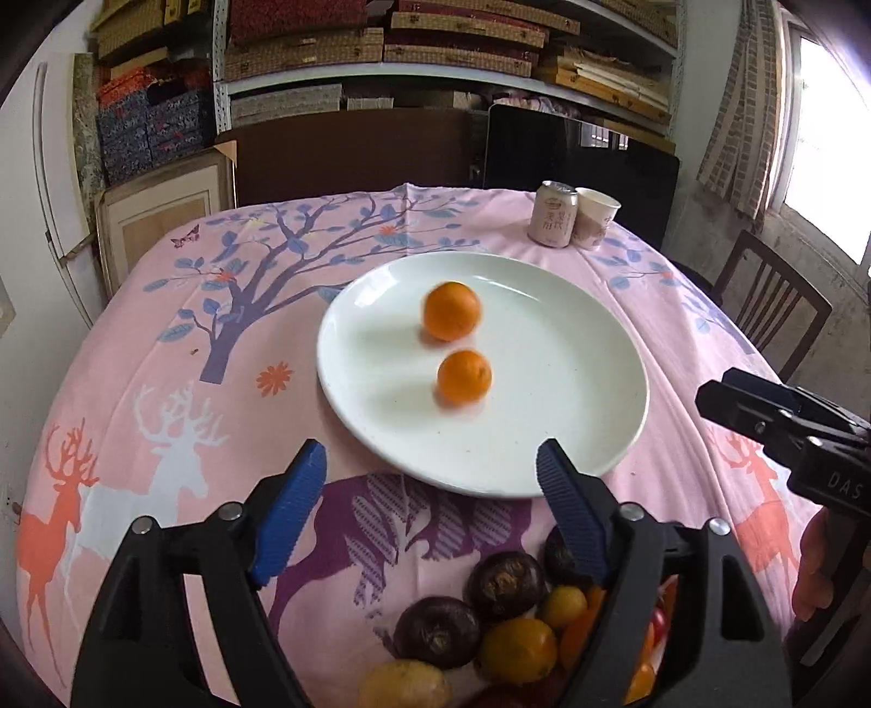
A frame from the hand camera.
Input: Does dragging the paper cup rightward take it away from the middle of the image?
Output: yes
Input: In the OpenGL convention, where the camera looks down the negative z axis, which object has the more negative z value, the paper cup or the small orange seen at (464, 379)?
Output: the paper cup
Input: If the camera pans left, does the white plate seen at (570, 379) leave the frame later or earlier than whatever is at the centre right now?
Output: earlier
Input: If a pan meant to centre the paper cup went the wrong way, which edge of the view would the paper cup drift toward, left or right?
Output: right
